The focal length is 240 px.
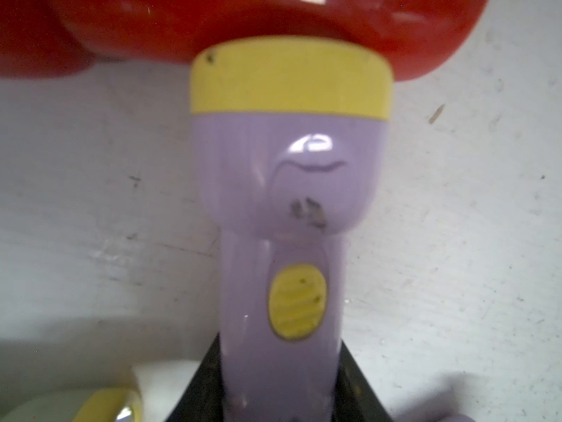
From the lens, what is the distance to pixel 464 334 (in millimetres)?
125

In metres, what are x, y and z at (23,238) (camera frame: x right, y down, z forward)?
(-0.080, 0.008, 0.072)

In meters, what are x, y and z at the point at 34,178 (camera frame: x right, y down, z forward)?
(-0.074, -0.009, 0.069)

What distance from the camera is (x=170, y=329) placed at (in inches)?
3.60

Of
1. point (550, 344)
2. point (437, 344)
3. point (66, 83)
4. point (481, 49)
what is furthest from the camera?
point (550, 344)

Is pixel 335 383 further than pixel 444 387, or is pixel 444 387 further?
pixel 444 387

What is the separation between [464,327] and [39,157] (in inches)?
7.40

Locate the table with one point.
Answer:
(87, 183)

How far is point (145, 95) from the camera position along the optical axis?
70 mm

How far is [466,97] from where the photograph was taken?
9.3 centimetres

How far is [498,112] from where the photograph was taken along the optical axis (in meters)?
0.097

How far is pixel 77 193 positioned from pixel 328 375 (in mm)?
90

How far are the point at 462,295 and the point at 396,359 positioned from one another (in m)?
0.044

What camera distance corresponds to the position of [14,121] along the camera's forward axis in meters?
0.065

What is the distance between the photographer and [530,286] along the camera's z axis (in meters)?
0.126

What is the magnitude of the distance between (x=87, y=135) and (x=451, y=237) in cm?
14.3

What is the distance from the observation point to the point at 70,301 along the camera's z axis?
80mm

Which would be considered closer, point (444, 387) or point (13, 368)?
point (13, 368)

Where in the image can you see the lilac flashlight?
(288, 183)
